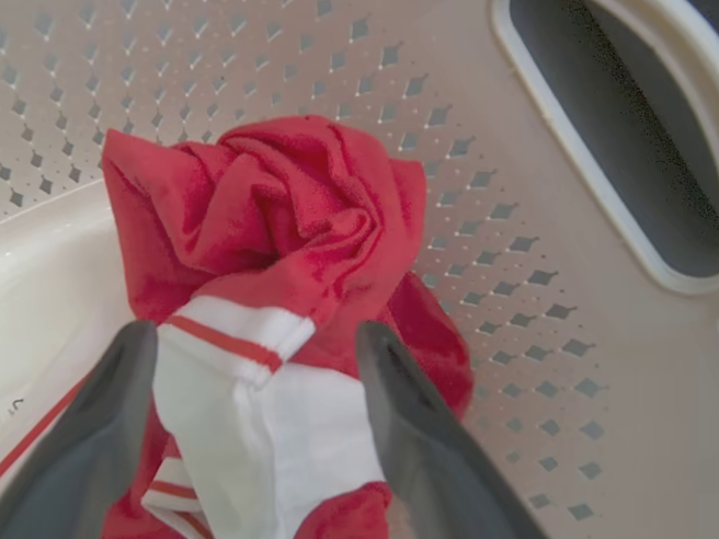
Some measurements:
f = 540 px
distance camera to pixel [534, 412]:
19.7 centimeters
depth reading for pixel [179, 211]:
14.0 centimeters
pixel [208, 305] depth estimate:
12.5 centimeters
